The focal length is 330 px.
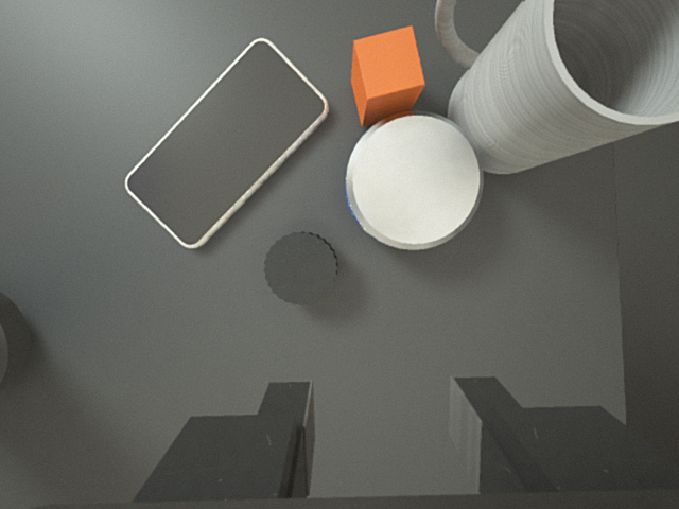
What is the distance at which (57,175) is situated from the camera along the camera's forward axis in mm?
236

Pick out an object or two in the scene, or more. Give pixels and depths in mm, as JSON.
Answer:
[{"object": "mug", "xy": [537, 91], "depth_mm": 136}, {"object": "can", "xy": [414, 180], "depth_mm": 200}, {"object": "phone", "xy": [227, 144], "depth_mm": 225}, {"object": "cap", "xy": [300, 268], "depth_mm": 216}, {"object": "block", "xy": [386, 74], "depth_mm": 180}]

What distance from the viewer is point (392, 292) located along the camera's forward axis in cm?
24.1

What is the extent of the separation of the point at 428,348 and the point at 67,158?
294 millimetres

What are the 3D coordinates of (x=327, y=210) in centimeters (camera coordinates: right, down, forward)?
(-0.9, -3.2, 23.6)

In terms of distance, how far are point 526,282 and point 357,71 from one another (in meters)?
0.186

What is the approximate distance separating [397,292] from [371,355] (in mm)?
51

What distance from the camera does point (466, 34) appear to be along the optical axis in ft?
0.743

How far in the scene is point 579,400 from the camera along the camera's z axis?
9.70 inches

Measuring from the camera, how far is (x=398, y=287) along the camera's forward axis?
24.0cm

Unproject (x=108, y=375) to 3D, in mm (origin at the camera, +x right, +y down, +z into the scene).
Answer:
(-173, 91, 247)

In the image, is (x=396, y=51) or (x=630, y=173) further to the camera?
(x=630, y=173)

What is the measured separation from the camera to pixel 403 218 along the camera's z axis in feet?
0.662

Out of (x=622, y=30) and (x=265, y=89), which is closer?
(x=622, y=30)

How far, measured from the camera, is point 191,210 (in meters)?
0.229

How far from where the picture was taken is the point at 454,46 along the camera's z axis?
19.7 centimetres

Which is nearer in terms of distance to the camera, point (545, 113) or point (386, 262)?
point (545, 113)

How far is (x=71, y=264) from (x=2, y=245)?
0.052 m
